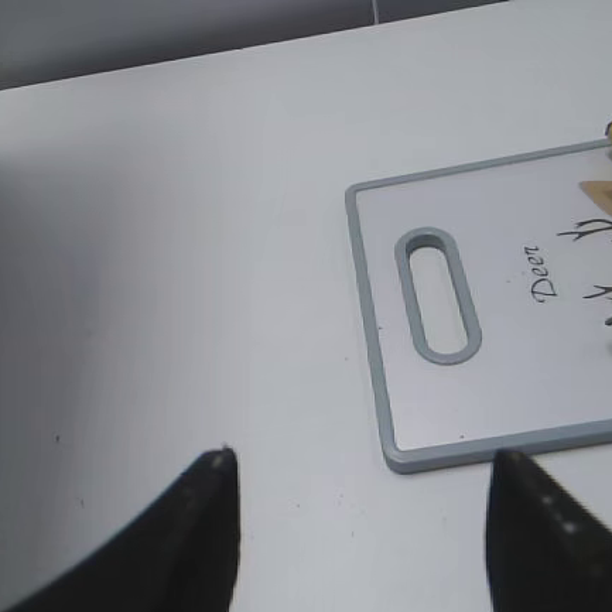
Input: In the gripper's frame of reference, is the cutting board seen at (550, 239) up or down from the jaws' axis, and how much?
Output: down by 4.1 cm
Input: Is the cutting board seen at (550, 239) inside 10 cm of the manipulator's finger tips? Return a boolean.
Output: false
